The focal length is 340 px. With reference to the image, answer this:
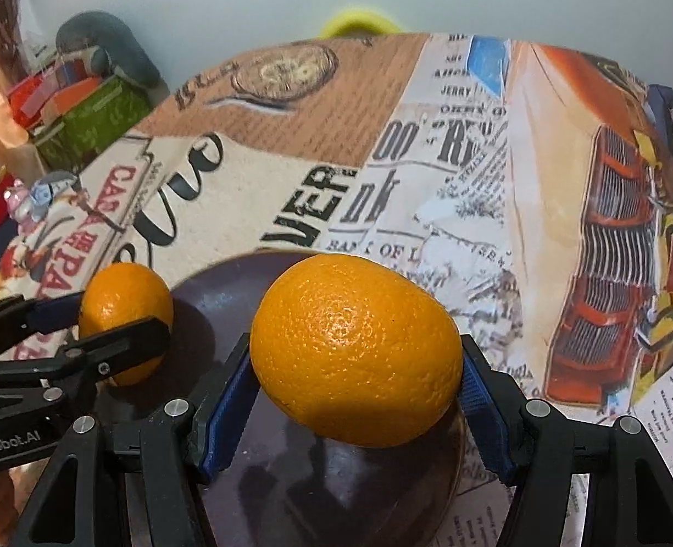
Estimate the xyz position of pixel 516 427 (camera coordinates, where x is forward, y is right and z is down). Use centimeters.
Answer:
(6.2, 3.9, 3.5)

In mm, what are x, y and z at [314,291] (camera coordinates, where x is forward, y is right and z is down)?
(87, -6, 5)

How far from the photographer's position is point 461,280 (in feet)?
0.590

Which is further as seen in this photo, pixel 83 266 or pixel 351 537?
pixel 83 266

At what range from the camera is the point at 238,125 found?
310mm

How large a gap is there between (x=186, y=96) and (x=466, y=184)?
366 mm

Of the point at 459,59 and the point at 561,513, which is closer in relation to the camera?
the point at 561,513

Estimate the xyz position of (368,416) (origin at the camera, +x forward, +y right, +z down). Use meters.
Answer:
(0.078, 0.007, 0.035)

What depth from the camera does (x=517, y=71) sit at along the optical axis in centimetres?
27.1

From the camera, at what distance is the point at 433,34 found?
0.364 metres

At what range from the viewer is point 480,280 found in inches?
6.91

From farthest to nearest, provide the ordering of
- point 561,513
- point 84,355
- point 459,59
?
1. point 459,59
2. point 84,355
3. point 561,513

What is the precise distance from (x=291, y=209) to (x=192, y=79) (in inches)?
12.12

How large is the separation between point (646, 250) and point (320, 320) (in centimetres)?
22.4

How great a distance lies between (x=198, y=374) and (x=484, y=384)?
147 mm

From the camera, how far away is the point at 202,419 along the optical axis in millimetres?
70

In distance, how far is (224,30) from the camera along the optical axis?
3.208ft

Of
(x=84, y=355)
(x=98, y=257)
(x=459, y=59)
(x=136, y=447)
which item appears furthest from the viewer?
(x=459, y=59)

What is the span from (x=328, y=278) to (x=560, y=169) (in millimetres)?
220

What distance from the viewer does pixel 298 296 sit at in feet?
0.291

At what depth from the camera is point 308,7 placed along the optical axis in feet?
2.881

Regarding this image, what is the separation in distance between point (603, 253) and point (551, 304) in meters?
0.059

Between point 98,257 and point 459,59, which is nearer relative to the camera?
point 98,257
